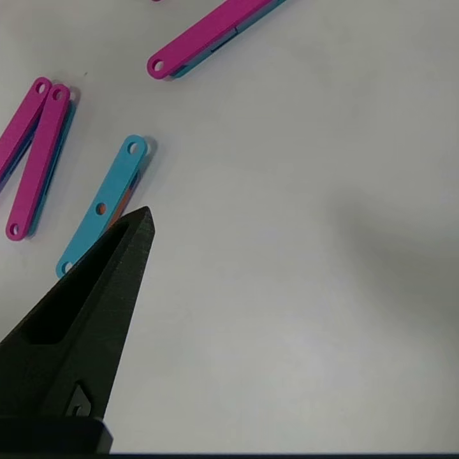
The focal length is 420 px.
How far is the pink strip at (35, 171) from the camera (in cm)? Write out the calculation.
Actual span ~ 12.9 cm
Edge pixels: (14, 240), (63, 85)
Span in pixels = sqrt((63 - 14)**2 + (240 - 85)**2) = 163 px
Distance = focal length * actual span / span in pixels = 420 * 12.9 / 163 = 33.2 cm
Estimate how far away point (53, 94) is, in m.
0.330
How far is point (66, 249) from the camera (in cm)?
30.3
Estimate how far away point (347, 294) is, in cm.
25.2
